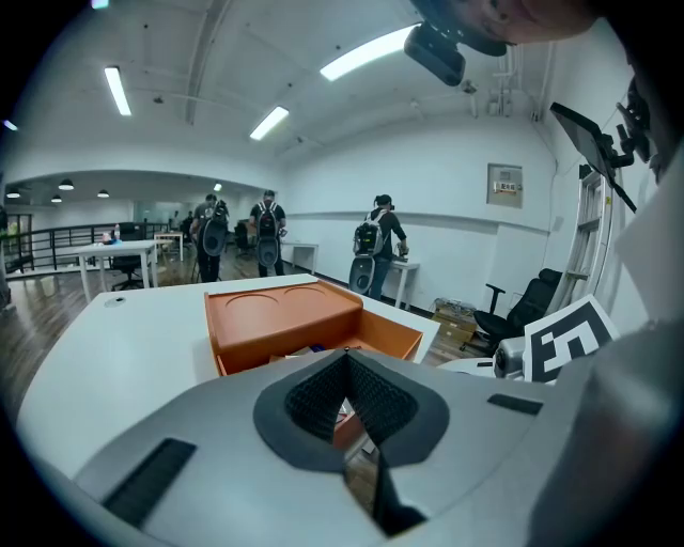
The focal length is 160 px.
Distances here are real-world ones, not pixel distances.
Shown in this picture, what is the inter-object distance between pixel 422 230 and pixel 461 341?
5.114 ft

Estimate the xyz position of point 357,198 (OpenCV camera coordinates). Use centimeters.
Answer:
(23.7, -132.4, 276.4)

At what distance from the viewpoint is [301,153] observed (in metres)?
3.569

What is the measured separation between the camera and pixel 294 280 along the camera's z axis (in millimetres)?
638

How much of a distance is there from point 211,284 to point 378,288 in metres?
1.730

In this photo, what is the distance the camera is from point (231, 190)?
380.4 centimetres

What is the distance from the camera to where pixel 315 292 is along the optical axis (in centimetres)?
32.8

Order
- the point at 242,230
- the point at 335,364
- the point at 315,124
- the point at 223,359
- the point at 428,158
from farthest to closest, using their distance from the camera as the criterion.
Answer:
the point at 242,230, the point at 315,124, the point at 428,158, the point at 223,359, the point at 335,364

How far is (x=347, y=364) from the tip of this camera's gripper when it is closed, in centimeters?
1.5

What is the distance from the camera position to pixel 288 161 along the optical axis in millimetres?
3972

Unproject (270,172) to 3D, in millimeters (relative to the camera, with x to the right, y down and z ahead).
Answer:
(-1990, -2692, 3774)

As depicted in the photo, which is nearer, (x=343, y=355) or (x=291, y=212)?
(x=343, y=355)

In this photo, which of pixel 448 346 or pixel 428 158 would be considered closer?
pixel 448 346

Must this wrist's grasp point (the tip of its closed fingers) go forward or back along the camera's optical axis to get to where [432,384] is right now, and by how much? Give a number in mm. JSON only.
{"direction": "back", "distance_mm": 54}

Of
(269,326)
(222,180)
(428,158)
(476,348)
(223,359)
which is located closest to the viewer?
(223,359)

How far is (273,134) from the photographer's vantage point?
284.6 centimetres

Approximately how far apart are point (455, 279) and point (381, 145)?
245.3 centimetres

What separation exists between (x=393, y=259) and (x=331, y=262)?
157.8 cm

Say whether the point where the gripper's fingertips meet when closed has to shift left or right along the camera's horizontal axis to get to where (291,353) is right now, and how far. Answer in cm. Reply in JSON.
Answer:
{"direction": "left", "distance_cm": 7.9}

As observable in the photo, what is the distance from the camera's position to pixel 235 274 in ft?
9.579

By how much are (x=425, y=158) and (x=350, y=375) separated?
2.762 metres

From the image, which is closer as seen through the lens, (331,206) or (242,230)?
(331,206)

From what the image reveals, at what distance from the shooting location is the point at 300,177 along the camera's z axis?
3.707m

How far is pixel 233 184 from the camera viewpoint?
3.435m

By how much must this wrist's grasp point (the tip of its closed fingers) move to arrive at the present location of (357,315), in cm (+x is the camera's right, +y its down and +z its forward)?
(1.6, 2.8, 18.2)

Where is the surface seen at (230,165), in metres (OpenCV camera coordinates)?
(-2.726, -2.553, 2.983)

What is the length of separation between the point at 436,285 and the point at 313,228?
279.2cm
